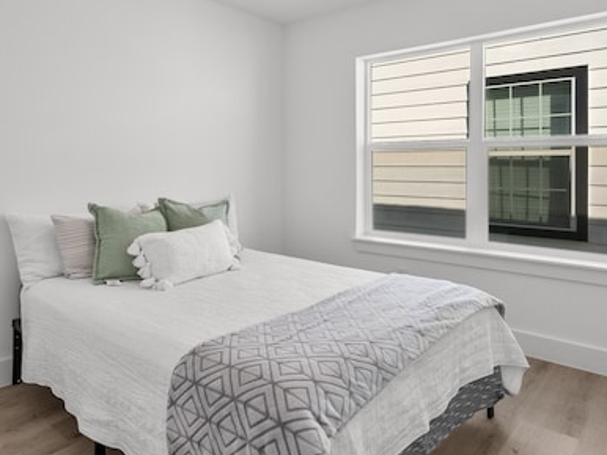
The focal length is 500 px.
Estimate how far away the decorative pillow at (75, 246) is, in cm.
271.5
